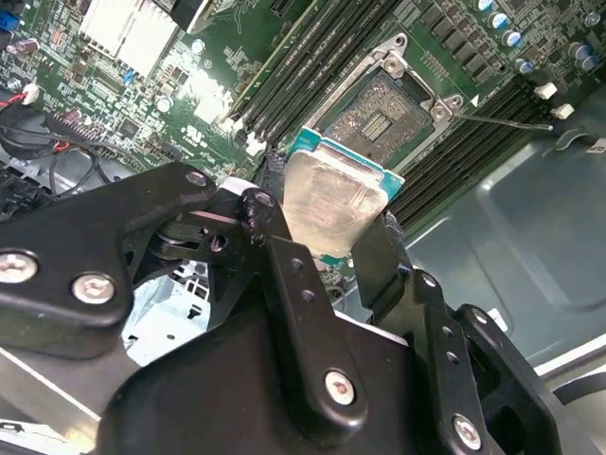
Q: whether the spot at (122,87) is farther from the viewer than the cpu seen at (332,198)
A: Yes
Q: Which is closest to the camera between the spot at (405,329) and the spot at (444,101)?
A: The spot at (405,329)
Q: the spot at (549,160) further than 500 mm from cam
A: No
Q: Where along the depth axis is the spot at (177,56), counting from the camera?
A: Approximately 236 mm
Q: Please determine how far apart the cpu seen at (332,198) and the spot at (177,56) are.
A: Approximately 161 mm
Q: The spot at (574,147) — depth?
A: Approximately 238 mm
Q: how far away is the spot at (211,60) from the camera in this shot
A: Approximately 237 mm
